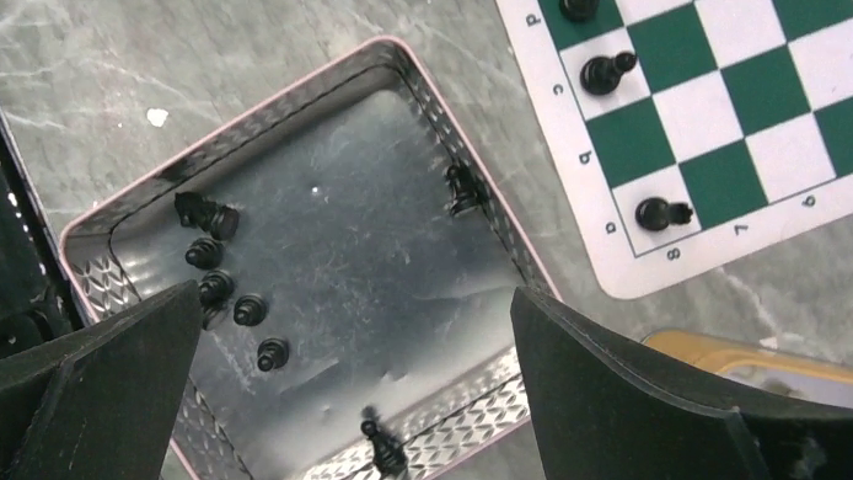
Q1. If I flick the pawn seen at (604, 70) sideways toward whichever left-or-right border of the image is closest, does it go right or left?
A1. Right

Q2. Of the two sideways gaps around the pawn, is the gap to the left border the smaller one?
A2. No

